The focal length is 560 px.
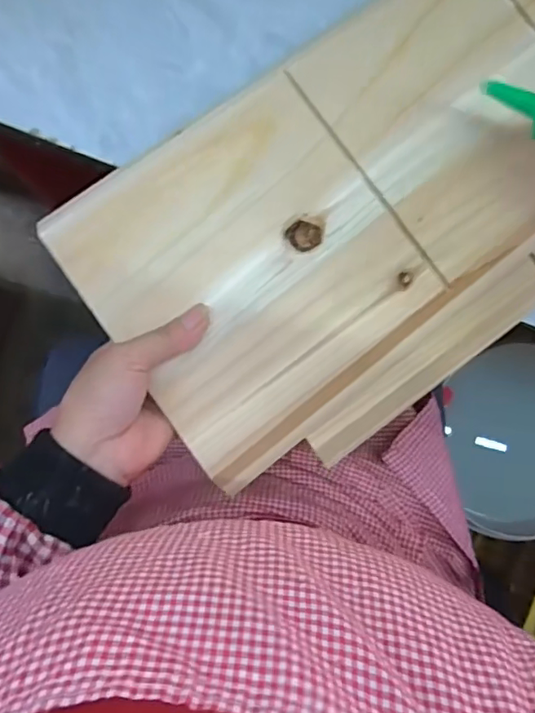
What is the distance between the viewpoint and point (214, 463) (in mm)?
370

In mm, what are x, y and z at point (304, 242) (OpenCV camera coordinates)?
(25, -76, 380)

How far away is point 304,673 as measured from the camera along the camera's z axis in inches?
6.73

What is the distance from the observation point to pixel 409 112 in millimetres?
386

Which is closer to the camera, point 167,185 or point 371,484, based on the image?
point 167,185

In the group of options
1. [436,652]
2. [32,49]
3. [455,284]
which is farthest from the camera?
[32,49]

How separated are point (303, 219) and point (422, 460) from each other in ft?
0.788

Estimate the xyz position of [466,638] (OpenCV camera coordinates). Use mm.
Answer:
(77, 109, 208)

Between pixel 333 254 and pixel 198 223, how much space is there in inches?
3.68

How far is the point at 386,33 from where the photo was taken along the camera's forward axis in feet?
1.283

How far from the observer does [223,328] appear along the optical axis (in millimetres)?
378

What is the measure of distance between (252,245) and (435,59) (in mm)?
175

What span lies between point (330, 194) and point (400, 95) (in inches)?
3.25

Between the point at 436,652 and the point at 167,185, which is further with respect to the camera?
the point at 167,185

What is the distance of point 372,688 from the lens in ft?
0.582

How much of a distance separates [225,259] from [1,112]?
0.668 feet

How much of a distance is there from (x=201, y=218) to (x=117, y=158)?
89 millimetres

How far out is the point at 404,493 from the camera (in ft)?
1.562

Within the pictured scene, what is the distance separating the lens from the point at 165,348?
36.1 cm

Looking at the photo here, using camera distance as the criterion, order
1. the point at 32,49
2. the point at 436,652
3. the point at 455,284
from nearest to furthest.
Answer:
the point at 436,652 < the point at 455,284 < the point at 32,49

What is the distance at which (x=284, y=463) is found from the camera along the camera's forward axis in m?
0.482

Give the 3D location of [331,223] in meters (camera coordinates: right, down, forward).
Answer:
(0.043, -0.088, 0.379)

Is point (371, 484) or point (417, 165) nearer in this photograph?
point (417, 165)
